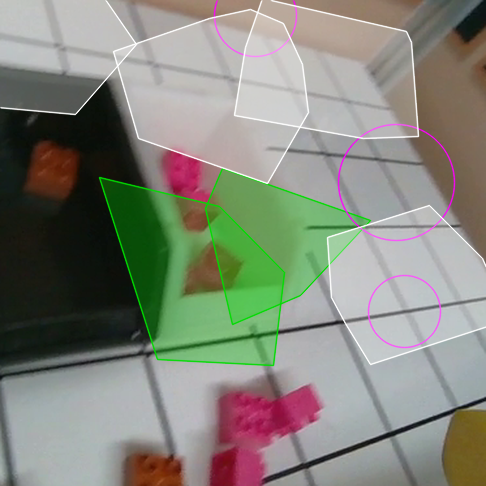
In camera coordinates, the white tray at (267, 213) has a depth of 399 mm.
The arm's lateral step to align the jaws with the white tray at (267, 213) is 64 mm right.
